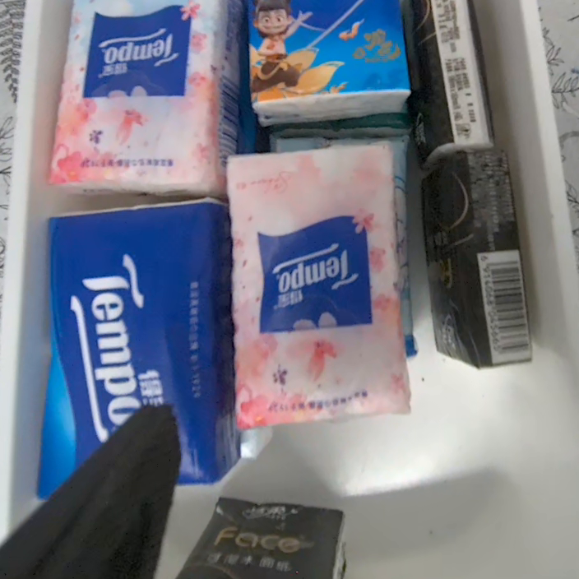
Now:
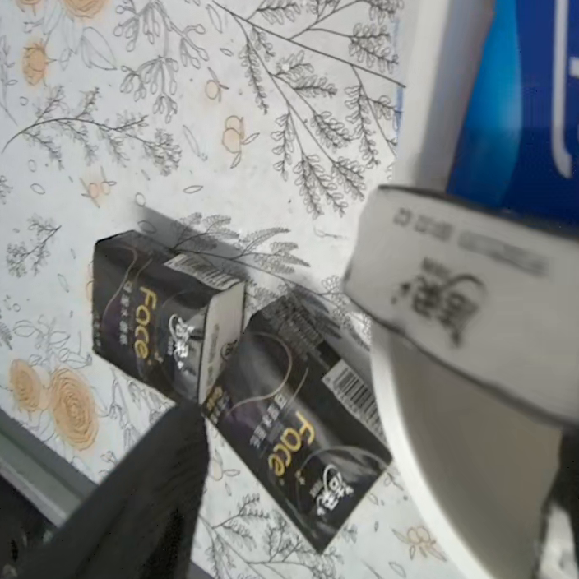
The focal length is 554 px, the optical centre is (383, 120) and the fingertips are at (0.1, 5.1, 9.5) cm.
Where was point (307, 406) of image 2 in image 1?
out of view
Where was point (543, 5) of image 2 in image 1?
[74, 342]
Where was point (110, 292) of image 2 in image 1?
out of view
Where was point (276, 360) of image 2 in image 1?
out of view
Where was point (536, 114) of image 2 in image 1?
[82, 411]
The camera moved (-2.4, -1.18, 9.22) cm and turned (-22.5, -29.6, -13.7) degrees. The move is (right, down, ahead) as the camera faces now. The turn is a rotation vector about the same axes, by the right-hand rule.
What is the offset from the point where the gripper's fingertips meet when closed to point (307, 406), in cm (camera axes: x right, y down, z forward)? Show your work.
Same point in image 1: out of view, so can't triangulate
Depth ≈ 17.7 cm
Right of the camera ≈ -2.4 cm
Down from the camera ≈ 8.5 cm
From the fingertips = (right, down, depth) - fingertips = (-2.4, 8.5, 17.7) - (0.1, 5.1, 9.5) = (-2.5, 3.4, 8.2) cm
Between the fingers? no
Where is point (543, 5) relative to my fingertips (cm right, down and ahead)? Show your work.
Same point in image 1: (74, 342)
Lens distortion: small
With the camera's turn undone = (74, 342) rotated by (22.5, 29.6, 13.7) degrees = (384, 65)
Disparity in x = 384 - 543 = -159 px
Pixels from centre = 384 - 383 = 1 px
Depth = (focal length × move right - pixels from centre × move ahead) / disparity = (554 × (-2.4) - 1 × 9.22) / (-159) = (-1329.6 - 9.22) / (-159) = -1338.82 / (-159) = 8.4 cm
Right of the camera ≈ 2.4 cm
Down from the camera ≈ -1.6 cm
From the fingertips = (right, down, depth) - fingertips = (2.4, -1.6, 8.4) - (0.1, 5.1, 9.5) = (2.3, -6.7, -1.1) cm
Between the fingers? no
